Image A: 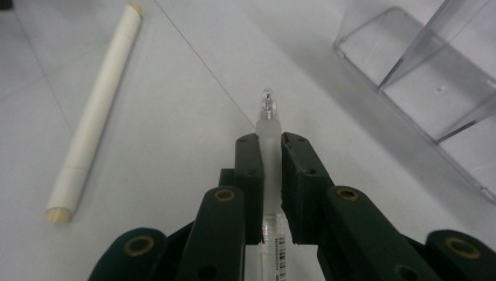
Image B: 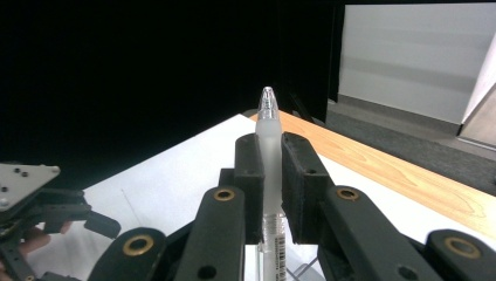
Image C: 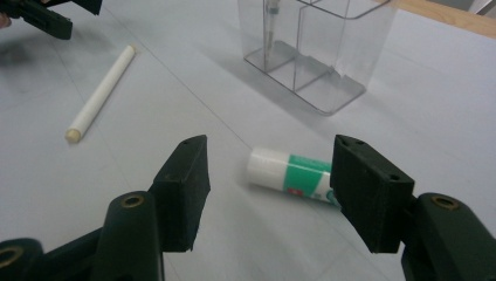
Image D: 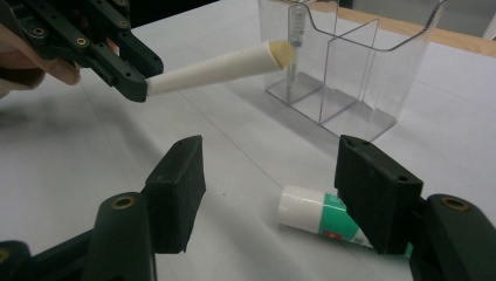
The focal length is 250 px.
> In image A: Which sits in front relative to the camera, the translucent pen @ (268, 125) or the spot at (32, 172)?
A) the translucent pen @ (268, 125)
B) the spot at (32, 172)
A) the translucent pen @ (268, 125)
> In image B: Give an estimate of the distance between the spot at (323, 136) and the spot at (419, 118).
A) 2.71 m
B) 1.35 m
B) 1.35 m
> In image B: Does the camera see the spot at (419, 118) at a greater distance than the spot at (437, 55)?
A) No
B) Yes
B) Yes
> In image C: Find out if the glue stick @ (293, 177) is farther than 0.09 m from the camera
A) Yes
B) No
A) Yes
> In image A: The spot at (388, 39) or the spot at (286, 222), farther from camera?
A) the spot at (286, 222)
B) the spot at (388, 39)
B) the spot at (388, 39)
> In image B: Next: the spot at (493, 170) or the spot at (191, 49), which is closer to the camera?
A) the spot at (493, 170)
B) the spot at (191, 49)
B) the spot at (191, 49)
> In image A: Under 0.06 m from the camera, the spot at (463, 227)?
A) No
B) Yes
A) No
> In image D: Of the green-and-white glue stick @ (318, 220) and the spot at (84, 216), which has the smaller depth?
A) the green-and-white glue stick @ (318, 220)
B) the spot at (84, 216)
A) the green-and-white glue stick @ (318, 220)
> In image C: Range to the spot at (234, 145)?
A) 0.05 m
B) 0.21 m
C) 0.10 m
B) 0.21 m
